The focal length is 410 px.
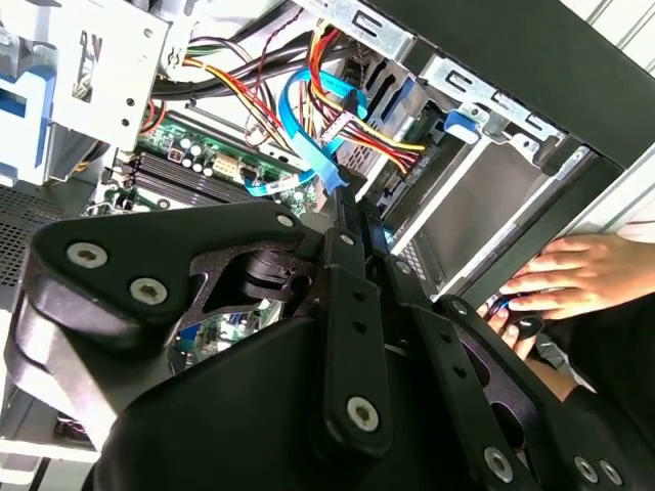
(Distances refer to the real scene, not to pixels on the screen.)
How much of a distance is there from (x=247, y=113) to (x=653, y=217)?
466 millimetres

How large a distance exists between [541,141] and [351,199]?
116 millimetres

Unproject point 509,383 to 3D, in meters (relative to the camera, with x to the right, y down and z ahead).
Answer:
(0.046, 0.035, 0.101)

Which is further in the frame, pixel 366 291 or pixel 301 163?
pixel 301 163

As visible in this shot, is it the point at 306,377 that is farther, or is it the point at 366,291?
the point at 366,291

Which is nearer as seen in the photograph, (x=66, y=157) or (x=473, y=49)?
(x=473, y=49)

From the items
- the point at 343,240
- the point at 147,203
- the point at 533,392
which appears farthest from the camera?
the point at 147,203

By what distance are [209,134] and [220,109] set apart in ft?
0.07

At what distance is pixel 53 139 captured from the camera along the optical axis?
185 mm

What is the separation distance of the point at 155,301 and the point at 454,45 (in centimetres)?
15.0

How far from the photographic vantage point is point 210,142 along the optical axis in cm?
33.9

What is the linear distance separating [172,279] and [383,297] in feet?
0.21

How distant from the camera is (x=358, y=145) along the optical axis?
25.6 centimetres

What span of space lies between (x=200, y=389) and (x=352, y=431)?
2.5 centimetres

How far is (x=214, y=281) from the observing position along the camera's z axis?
0.10 meters

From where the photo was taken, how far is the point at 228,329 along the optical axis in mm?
488

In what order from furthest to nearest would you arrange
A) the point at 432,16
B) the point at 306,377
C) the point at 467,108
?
the point at 467,108
the point at 432,16
the point at 306,377

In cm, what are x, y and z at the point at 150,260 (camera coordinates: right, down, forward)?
(-3.3, 0.3, 7.6)

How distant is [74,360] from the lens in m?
0.07

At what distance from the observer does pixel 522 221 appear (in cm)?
22.5

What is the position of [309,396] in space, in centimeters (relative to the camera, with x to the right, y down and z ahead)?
(-0.3, 2.7, 7.1)

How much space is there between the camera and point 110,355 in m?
0.07

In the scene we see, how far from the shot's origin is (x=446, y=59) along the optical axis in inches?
6.53
